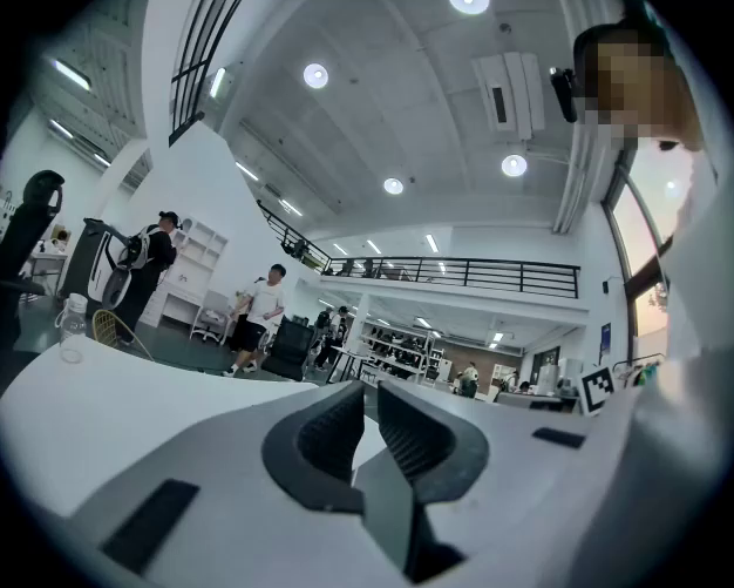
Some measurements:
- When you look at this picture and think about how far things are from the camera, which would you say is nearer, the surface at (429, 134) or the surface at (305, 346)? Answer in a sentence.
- Depth-wise, of the surface at (429, 134) and the surface at (305, 346), the nearer is the surface at (305, 346).
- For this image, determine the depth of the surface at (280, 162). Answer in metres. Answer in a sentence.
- The estimated depth of the surface at (280, 162) from the camera is 5.74 metres.
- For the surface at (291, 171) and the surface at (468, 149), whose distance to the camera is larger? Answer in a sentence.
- In terms of distance to the camera, between the surface at (291, 171) and the surface at (468, 149) the larger belongs to the surface at (291, 171).
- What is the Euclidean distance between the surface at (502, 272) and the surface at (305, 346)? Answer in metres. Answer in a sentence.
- Measured point to point, the surface at (502, 272) and the surface at (305, 346) are 4.57 metres apart.
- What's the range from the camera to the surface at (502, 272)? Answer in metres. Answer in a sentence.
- The surface at (502, 272) lies at roughly 3.68 metres from the camera.
